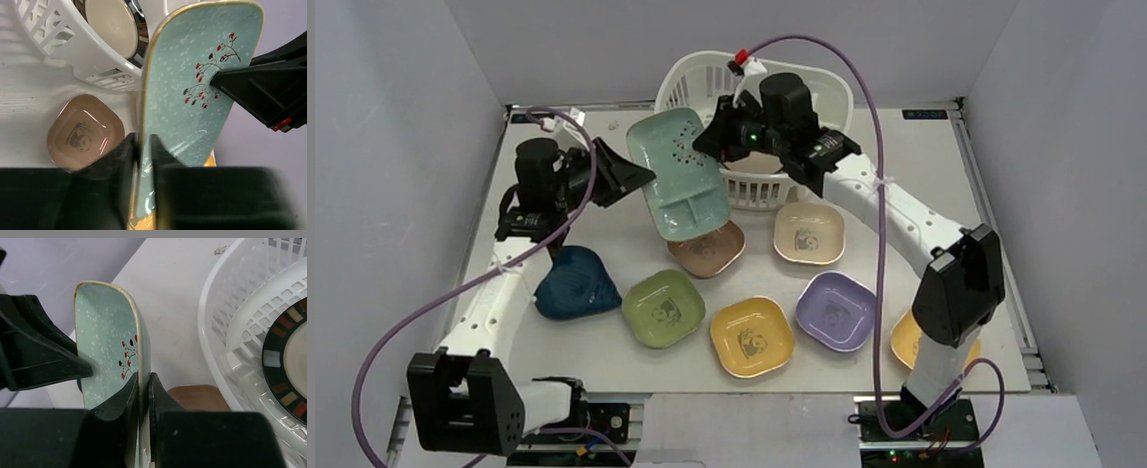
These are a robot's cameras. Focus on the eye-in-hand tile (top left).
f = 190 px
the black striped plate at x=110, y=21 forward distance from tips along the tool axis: 0.341 m
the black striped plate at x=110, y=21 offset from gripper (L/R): left: 0.084 m
